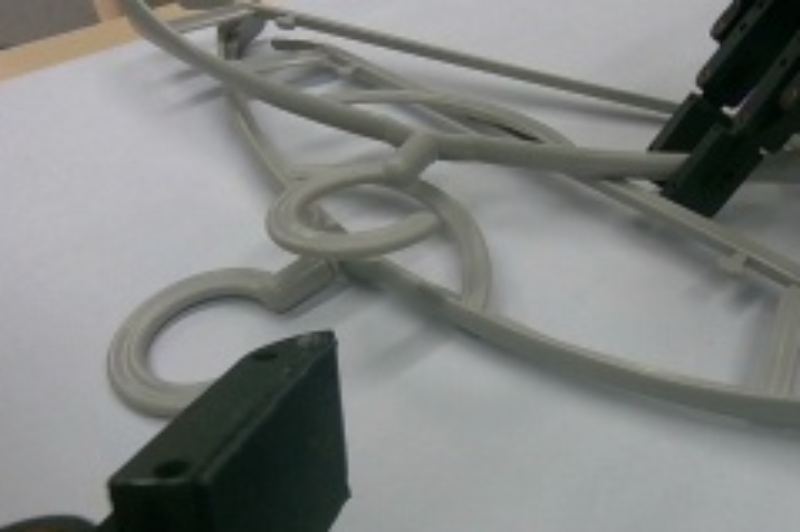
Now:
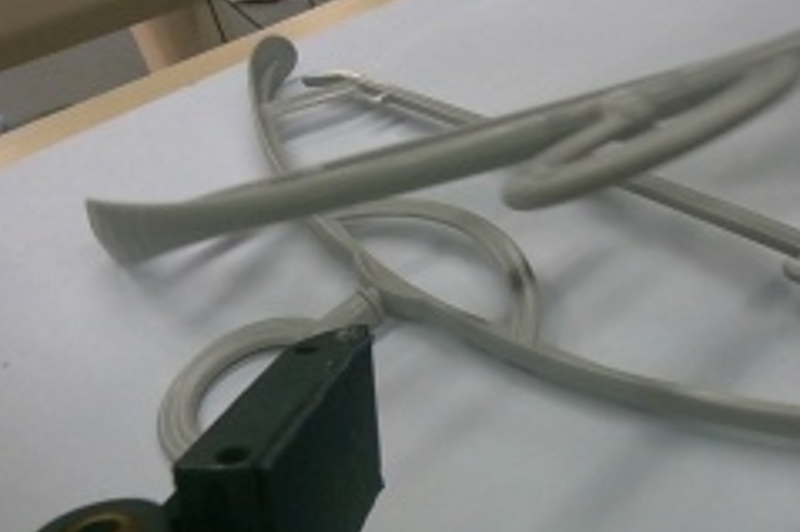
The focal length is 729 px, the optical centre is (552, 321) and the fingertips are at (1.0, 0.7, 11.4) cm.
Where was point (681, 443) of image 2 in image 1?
[632, 417]
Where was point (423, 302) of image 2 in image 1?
[379, 265]
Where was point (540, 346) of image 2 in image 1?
[495, 316]
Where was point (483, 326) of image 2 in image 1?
[439, 292]
